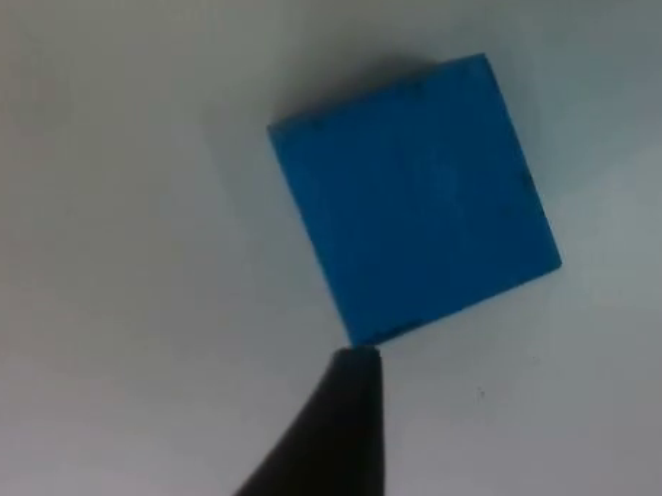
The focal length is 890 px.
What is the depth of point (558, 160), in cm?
24.0
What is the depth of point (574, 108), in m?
0.240
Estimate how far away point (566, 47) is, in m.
0.238
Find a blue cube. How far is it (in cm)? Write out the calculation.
Pixel: (411, 184)
Endpoints: (376, 92), (459, 309)
Size in pixels = sqrt((459 - 376)**2 + (309 - 92)**2) = 232 px
Actual size ~ 4.9 cm
Depth = focal length * actual size / size in pixels = 890 * 4.9 / 232 = 18.8 cm
